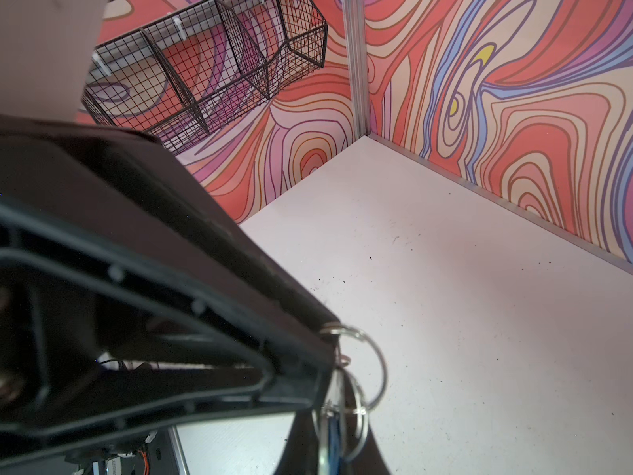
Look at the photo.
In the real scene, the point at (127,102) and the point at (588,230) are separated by 84.4cm, point to point.
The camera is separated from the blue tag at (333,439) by 6.8cm.
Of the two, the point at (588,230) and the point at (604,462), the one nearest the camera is the point at (604,462).
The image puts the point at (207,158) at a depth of 60.4cm.
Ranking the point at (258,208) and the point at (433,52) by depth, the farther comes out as the point at (258,208).
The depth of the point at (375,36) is 62.6cm.
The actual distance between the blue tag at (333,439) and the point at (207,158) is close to 62.9cm.
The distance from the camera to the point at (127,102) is 46.0cm.
